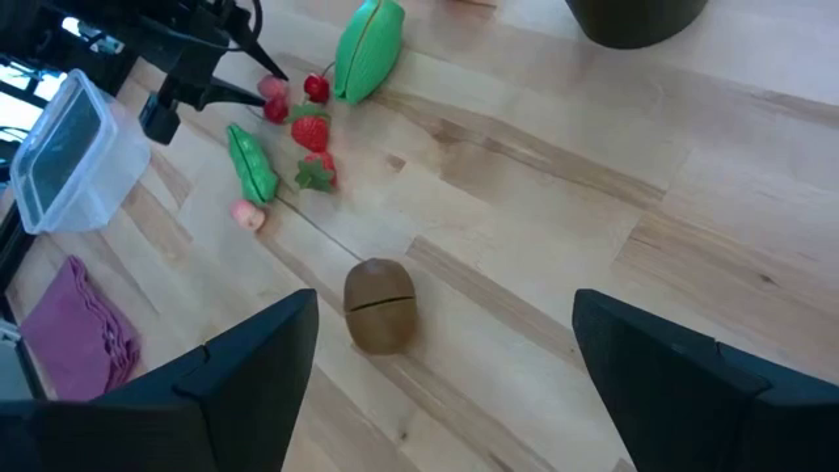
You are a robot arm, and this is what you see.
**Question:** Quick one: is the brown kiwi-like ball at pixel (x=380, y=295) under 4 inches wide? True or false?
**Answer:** True

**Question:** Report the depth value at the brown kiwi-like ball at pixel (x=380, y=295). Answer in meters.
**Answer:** It's about 0.276 meters away.

